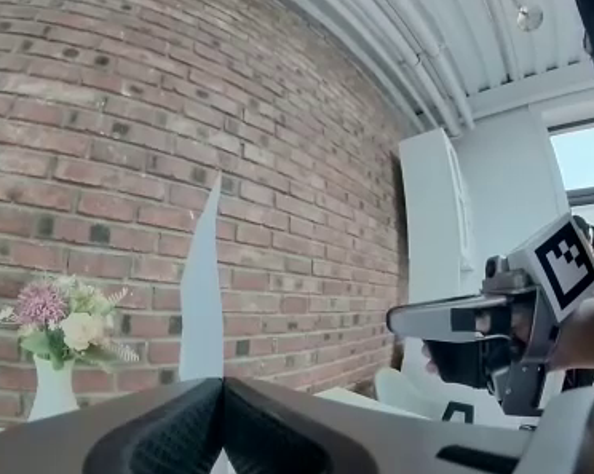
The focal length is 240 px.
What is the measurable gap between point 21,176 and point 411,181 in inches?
63.97

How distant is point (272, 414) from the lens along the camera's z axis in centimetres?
6.9

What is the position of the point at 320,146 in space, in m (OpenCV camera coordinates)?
(0.099, -0.351, 0.948)

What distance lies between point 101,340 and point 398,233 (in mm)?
1456

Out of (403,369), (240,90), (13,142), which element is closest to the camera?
(13,142)

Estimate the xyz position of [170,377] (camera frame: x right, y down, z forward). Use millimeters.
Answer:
(-262, 312, 422)

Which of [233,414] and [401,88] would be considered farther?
[401,88]

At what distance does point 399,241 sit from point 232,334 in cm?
116.0

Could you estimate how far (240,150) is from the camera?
2.149 ft

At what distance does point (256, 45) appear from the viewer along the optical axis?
79.6 centimetres

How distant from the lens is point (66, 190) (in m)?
0.320

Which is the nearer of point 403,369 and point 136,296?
point 136,296

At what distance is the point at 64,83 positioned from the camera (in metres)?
0.323

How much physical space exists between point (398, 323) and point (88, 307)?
357 mm

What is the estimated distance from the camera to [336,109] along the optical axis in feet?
3.639

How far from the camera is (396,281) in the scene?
4.379ft

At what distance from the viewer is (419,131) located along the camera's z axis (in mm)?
2284

